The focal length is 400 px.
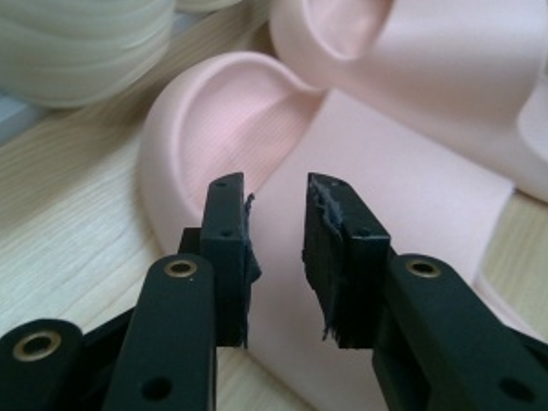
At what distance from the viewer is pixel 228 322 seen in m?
0.080

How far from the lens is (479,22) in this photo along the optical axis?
195 mm

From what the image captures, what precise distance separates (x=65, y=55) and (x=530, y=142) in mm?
263

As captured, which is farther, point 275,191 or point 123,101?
point 123,101

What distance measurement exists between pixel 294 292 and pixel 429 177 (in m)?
0.061

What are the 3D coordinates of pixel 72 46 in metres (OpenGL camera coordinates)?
(-0.071, 0.056, -0.134)

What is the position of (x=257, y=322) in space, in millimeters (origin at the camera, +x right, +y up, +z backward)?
(-6, -43, -147)

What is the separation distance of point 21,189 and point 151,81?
84 mm

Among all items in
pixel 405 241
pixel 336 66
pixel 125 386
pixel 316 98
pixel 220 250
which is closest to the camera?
pixel 125 386

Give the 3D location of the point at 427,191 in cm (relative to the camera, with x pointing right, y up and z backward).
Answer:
(5.1, 0.5, -13.8)

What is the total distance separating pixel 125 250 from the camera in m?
0.163

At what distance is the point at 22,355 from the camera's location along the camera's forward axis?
5.4cm

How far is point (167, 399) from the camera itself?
47 millimetres

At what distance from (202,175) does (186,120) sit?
1.18 inches

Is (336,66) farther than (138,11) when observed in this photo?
Yes

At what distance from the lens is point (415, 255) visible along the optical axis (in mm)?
82

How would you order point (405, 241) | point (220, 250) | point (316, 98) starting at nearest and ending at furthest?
point (220, 250) < point (405, 241) < point (316, 98)

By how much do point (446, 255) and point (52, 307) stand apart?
140 mm

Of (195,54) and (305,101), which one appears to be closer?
(305,101)

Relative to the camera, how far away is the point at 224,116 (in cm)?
17.9

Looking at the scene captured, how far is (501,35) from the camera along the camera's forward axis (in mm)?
195

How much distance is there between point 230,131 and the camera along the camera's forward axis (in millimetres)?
184

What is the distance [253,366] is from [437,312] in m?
0.117
